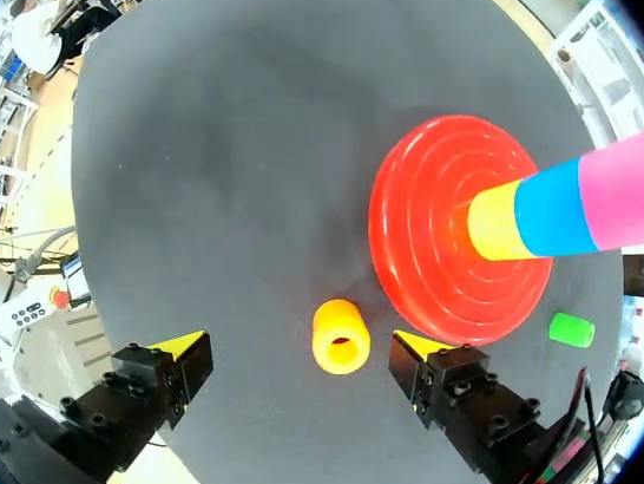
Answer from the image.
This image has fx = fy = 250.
> How far is the orange cylinder near (340,335) from me, looking through this camera? I need it in millimetres. Spell it out.
One hundred eight millimetres
> How far is the surface at (184,162) from me, looking through this camera? I need it in millimetres. Spell it out.
One hundred sixty-eight millimetres
> How far is the surface at (419,292) from me, looking through this camera? I need it in millimetres. Spell it out.
One hundred thirty-nine millimetres
> How far is the surface at (347,353) from me, looking through this camera? I need it in millimetres. Spell it out.
One hundred ten millimetres
> How far is the surface at (199,188) from me, looking through this camera? I need it in millimetres. Spell it out.
One hundred sixty-seven millimetres
> How far is the surface at (278,303) from me, looking through this camera? I need it in millimetres. Spell it out.
One hundred sixty-two millimetres
> Estimate depth: the surface at (210,265). I need it in millimetres. Spell it out.
One hundred sixty-four millimetres
> Along the viewing direction, how far away is the surface at (420,257)? I need it in millimetres. Spell it out.
One hundred forty millimetres
